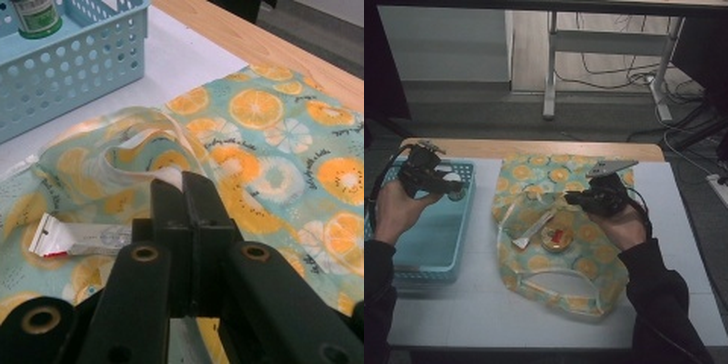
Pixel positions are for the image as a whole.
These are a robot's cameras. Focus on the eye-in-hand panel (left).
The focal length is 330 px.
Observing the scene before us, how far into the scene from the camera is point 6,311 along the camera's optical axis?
0.688 feet

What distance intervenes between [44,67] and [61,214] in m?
0.133

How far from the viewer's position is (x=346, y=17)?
1.517m

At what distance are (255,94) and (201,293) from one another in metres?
0.288

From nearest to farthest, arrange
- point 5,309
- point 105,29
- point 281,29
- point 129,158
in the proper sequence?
1. point 129,158
2. point 5,309
3. point 105,29
4. point 281,29

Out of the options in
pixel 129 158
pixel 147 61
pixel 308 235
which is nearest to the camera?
pixel 129 158

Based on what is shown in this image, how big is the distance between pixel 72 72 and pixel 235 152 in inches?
6.67

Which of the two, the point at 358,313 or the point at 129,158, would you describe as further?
the point at 129,158

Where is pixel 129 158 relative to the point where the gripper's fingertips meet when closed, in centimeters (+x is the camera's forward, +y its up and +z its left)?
(7.2, 2.0, 2.7)

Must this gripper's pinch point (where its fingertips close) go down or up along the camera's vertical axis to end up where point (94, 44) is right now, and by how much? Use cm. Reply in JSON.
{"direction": "up", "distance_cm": 13.3}

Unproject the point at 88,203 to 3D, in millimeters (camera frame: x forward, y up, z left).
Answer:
(226, -15, 66)

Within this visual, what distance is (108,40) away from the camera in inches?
11.90

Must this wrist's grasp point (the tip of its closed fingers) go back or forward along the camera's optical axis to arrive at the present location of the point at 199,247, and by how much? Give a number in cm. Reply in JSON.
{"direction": "back", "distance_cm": 3.0}

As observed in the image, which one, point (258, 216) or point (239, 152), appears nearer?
point (258, 216)

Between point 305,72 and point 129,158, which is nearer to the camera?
point 129,158

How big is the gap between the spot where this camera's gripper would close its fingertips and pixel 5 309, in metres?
0.171

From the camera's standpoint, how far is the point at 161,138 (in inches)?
7.18

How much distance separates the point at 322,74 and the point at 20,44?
14.83 inches

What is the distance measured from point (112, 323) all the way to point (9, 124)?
0.972 ft

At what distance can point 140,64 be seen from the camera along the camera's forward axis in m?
0.350

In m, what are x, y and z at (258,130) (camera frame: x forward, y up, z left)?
(0.316, 0.047, -0.070)

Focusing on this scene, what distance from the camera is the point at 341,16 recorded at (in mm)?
1528

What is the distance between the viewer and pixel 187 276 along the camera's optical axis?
0.086 meters

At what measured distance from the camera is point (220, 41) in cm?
44.8

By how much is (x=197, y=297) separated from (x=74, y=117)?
0.287m

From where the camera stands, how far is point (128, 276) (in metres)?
0.066

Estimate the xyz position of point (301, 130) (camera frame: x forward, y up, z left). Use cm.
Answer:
(31.3, 4.7, -10.8)
